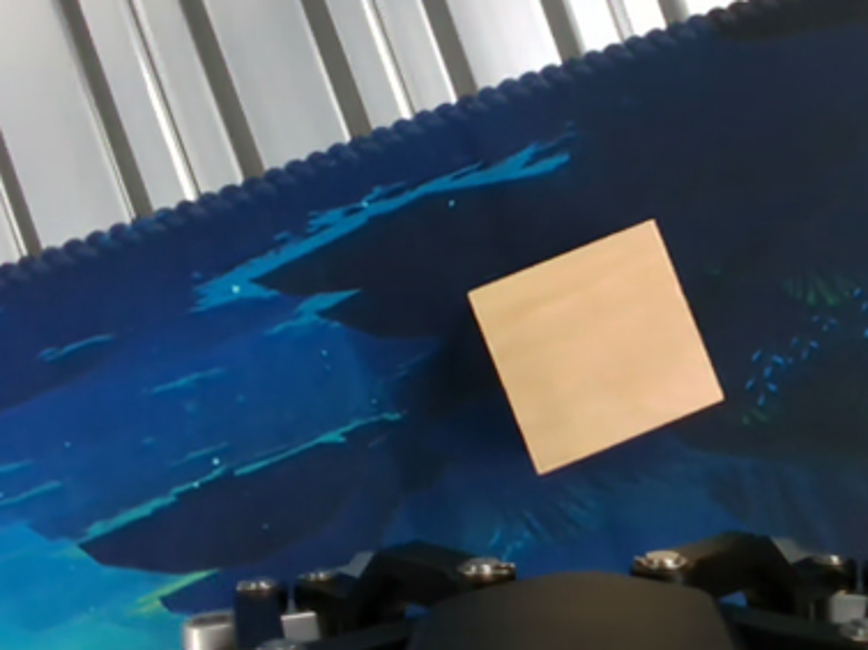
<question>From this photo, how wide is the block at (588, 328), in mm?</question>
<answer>60 millimeters</answer>
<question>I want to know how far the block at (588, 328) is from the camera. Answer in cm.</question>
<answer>31.2 centimeters</answer>
